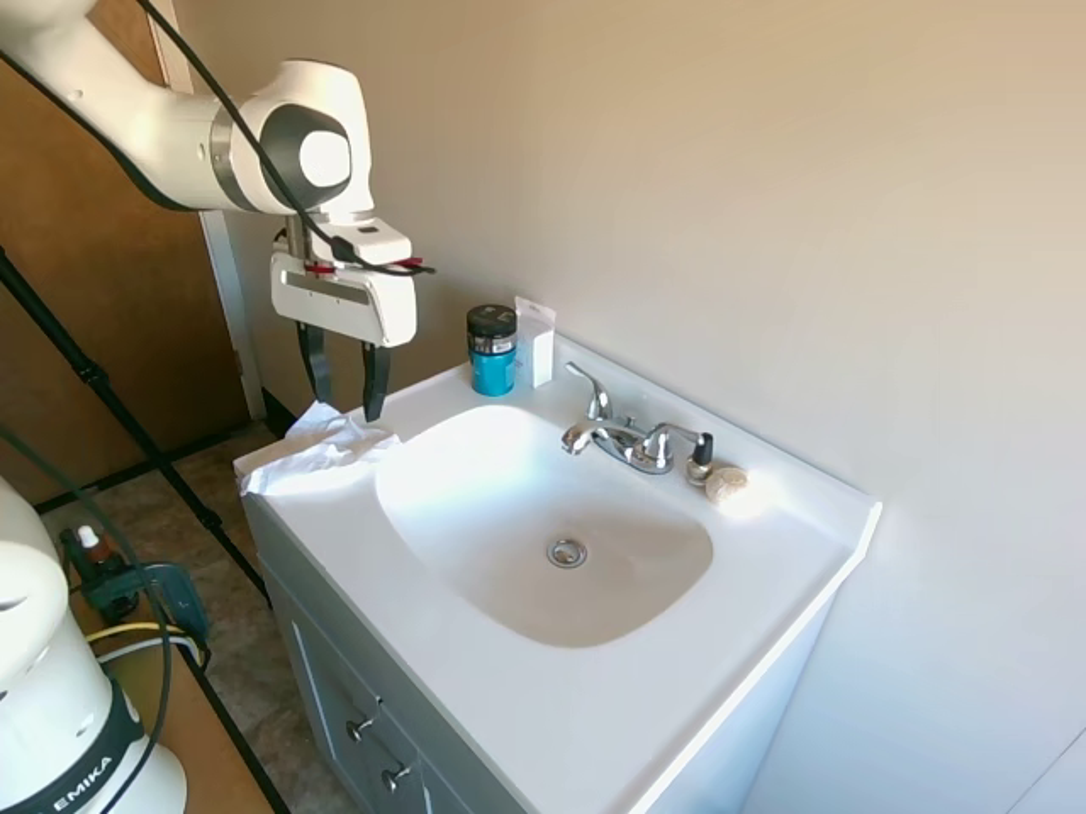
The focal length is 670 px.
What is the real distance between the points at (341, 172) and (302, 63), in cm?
10.2
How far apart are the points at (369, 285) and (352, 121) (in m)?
0.15
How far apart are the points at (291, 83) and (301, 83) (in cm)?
0.9
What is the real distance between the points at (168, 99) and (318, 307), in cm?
22.5
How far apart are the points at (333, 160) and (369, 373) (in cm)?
21.5
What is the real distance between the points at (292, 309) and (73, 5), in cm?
38.4
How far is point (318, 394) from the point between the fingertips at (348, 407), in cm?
4.2
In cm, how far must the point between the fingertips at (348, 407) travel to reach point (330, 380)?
4.6
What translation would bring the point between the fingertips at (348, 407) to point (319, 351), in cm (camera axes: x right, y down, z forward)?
-3.2, -6.3, -0.2
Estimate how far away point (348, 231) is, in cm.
64.1
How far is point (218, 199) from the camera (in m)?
0.56
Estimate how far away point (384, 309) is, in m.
0.64
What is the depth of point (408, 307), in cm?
65.9
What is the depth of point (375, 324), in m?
0.66
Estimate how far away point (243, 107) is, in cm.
53.4
